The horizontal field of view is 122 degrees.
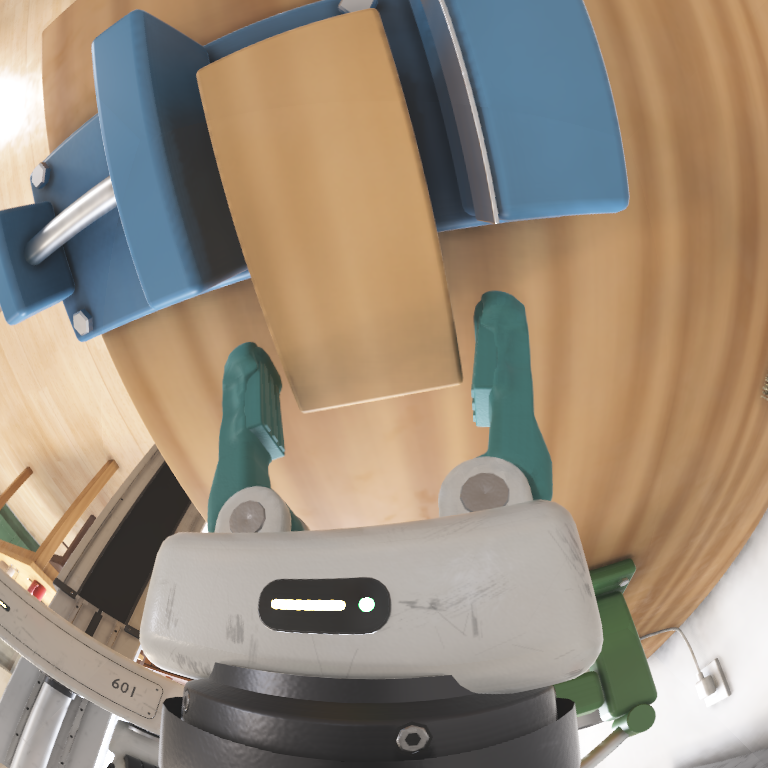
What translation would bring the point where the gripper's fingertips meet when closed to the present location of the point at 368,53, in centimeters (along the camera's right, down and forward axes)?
(0.1, -7.3, -5.5)

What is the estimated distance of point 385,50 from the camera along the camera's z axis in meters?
0.07

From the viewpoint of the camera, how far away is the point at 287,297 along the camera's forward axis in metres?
0.10

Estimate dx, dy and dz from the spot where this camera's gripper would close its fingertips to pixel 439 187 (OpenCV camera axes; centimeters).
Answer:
(2.7, -6.3, 0.6)

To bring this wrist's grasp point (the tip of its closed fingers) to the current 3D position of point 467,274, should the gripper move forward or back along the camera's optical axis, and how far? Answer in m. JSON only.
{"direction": "forward", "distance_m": 0.041}

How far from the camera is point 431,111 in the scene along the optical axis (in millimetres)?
112

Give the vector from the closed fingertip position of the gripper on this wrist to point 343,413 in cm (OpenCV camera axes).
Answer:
(-1.8, 3.1, 8.1)

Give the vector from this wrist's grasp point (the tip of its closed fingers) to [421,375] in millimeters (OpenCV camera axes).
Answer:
(16, 12, -11)

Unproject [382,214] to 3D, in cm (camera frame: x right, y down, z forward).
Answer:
(0.0, -4.5, 8.9)

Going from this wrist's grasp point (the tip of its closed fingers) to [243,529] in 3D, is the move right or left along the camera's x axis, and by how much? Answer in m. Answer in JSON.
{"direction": "left", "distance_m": 0.025}

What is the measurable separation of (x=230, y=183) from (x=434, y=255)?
0.06 meters

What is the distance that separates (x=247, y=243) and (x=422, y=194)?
0.05m

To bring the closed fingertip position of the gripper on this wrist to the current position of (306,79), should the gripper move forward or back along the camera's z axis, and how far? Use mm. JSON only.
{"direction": "back", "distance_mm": 51}

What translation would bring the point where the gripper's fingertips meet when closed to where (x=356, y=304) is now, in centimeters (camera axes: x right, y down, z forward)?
(-0.3, -0.8, -2.0)

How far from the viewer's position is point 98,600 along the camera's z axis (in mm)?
436

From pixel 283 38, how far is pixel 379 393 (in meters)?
0.11

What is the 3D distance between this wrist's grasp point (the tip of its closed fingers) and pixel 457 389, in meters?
0.09

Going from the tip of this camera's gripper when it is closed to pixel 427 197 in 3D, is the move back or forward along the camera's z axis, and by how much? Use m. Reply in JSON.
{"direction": "back", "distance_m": 0.035}

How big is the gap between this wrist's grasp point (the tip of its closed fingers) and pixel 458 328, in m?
0.07

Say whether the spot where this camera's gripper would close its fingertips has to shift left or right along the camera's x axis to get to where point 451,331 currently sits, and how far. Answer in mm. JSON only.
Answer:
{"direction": "right", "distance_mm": 25}
